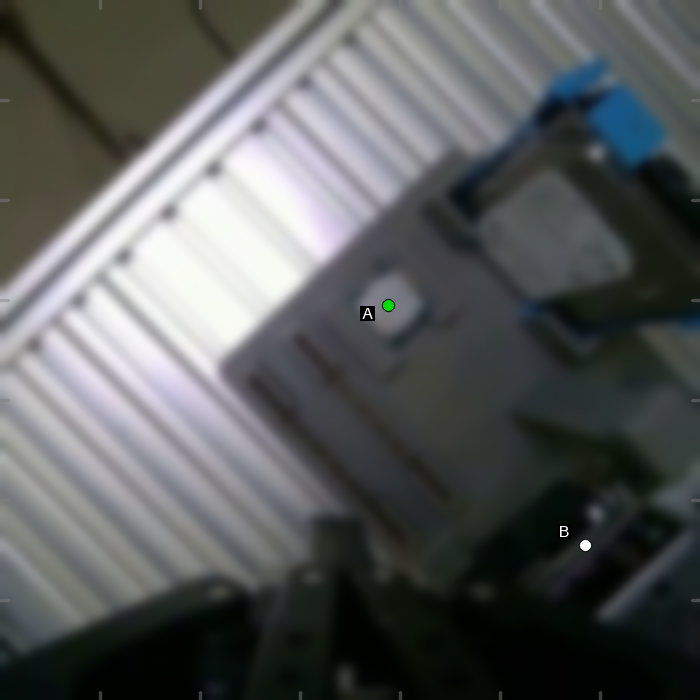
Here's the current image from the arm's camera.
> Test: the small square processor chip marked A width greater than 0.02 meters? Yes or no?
yes
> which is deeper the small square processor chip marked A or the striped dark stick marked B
small square processor chip
